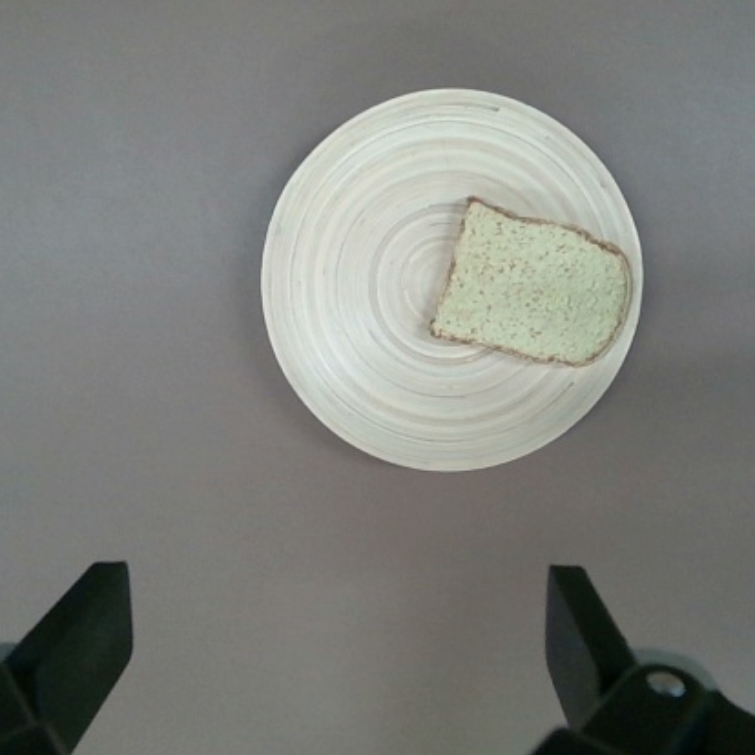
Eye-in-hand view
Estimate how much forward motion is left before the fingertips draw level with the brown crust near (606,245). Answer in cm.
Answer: 39.6 centimeters
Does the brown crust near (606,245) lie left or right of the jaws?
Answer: right
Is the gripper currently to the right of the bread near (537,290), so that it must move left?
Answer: no
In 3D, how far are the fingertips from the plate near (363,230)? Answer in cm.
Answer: 44.3 centimeters
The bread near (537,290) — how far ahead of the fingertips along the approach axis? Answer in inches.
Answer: 16.0 inches
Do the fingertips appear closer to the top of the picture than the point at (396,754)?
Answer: yes
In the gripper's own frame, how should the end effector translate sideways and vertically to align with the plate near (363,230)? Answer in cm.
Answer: left by 0.6 centimeters, up by 11.5 centimeters
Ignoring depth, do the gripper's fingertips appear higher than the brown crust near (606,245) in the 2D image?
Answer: no
